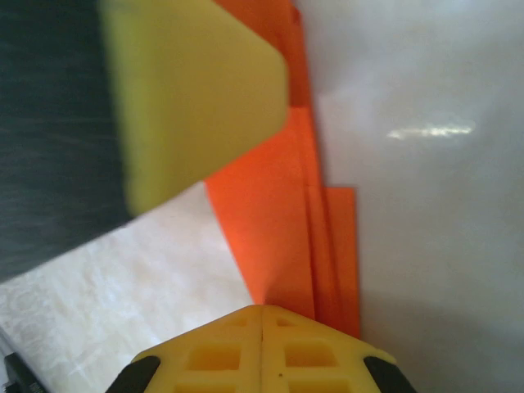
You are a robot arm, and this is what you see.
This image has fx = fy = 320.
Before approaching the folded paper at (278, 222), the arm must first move 0.4 cm to the right and 2.9 cm up.
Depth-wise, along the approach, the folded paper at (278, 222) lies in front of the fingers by 0.7 cm.
